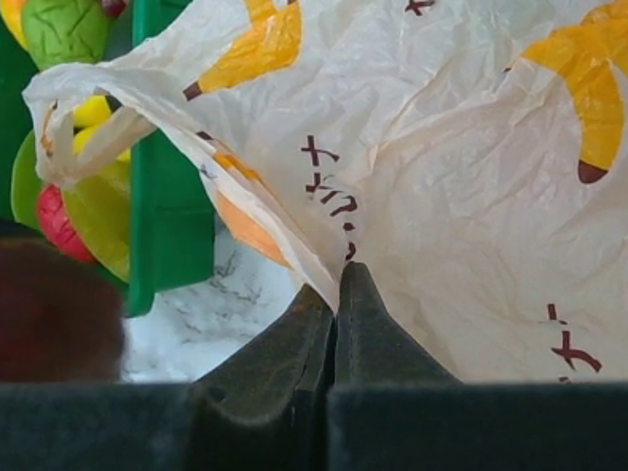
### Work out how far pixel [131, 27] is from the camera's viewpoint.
roughly 37.3 centimetres

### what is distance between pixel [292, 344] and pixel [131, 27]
roughly 32.7 centimetres

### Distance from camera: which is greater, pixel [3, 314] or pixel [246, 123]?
pixel [3, 314]

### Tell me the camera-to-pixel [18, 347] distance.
roughly 21.7 centimetres

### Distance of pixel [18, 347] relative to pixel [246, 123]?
roughly 10.9 centimetres

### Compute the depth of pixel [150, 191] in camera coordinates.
roughly 36.8 centimetres

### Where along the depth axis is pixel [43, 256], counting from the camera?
roughly 23.8 centimetres

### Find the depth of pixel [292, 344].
roughly 9.6 centimetres

